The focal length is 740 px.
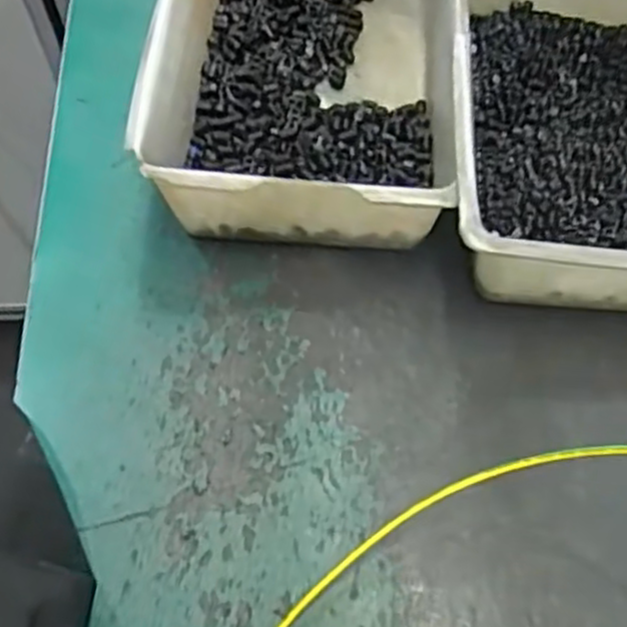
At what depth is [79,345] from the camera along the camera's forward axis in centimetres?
32.8

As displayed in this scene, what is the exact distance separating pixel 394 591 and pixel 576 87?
0.267 meters

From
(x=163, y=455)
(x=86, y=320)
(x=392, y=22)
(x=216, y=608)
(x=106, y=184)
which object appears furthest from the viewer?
(x=392, y=22)

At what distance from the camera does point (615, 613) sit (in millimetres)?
253

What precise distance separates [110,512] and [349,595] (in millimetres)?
96

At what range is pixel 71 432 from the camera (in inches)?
11.89

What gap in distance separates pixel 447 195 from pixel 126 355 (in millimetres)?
150

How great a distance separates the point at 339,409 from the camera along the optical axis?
303mm

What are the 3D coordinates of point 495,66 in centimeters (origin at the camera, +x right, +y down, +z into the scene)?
(9.2, -12.3, 37.9)

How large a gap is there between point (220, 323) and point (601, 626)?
0.196m

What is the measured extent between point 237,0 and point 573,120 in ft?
0.623

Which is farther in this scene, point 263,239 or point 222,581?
point 263,239

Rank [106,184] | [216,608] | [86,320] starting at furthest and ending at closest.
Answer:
[106,184] > [86,320] > [216,608]

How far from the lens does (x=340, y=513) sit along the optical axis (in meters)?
0.279

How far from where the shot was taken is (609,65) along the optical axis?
388 mm

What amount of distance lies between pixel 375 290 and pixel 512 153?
0.091 meters

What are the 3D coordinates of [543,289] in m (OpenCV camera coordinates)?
(0.096, -0.010, 0.305)

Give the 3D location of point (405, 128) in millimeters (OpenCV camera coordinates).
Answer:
(44, -88, 363)

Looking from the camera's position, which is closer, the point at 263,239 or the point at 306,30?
the point at 263,239

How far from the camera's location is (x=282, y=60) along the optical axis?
1.303 feet

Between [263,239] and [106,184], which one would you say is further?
[106,184]

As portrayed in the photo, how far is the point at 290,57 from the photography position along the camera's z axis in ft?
1.310

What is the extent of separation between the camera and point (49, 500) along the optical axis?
10.85 inches
